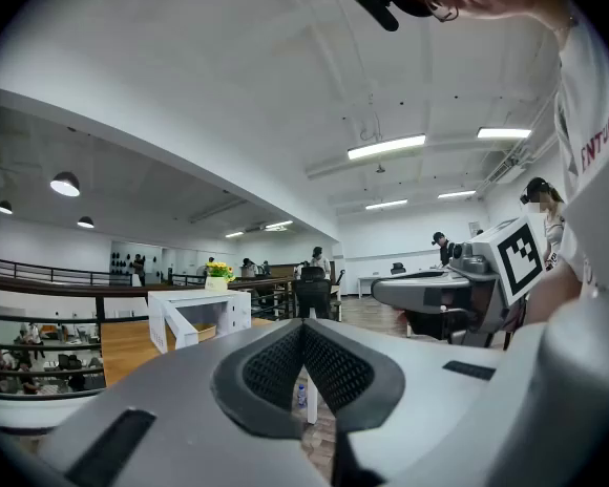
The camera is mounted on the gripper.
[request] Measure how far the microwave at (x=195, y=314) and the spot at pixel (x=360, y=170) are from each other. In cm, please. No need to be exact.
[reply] Around 414 cm.
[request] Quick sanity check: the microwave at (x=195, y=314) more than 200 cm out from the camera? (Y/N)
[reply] N.
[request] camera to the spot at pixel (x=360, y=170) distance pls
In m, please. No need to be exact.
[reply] Around 3.61 m.
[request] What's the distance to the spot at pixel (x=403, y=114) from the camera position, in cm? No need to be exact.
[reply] Around 207 cm.
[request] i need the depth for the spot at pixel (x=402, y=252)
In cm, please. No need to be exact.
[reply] Around 495 cm.
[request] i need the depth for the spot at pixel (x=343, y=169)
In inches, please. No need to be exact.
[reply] Around 133 in.
